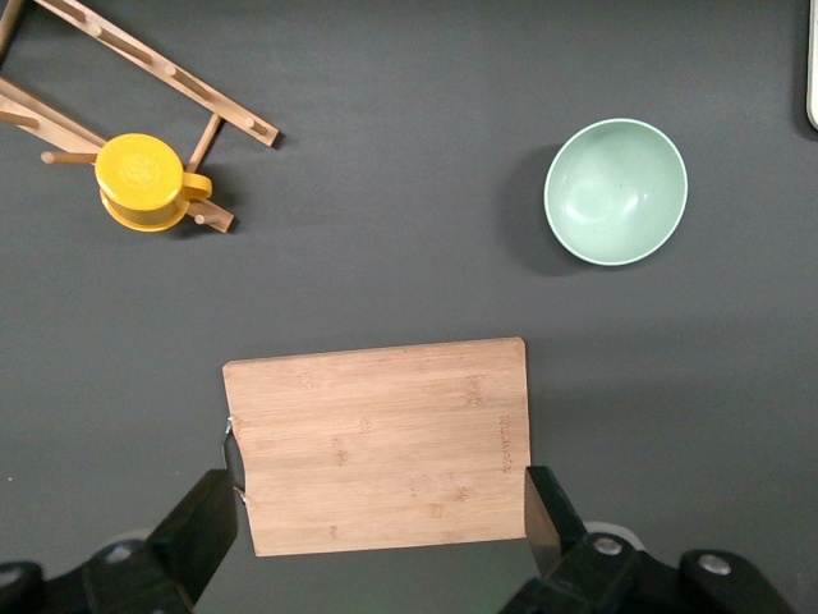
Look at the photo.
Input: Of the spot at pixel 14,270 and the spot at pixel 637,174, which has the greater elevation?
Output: spot at pixel 637,174
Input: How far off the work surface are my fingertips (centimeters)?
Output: 37.9
